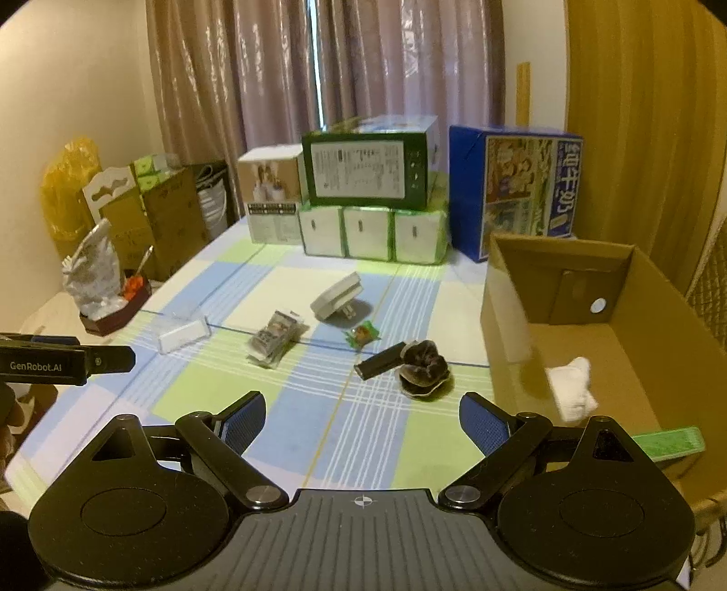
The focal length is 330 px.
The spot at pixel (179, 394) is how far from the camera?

0.372 meters

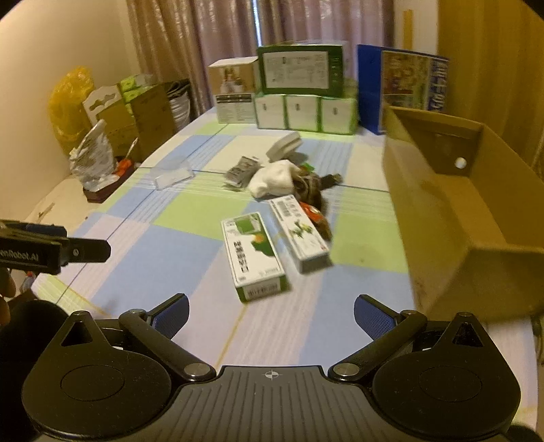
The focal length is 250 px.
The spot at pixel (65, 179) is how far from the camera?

1.285 meters

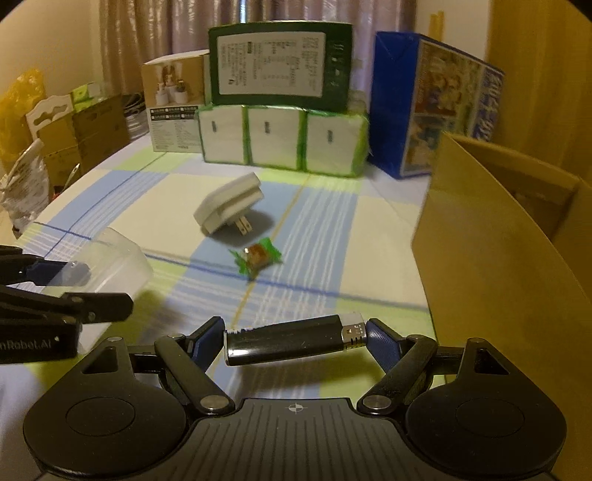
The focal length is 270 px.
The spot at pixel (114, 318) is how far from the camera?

0.136 meters

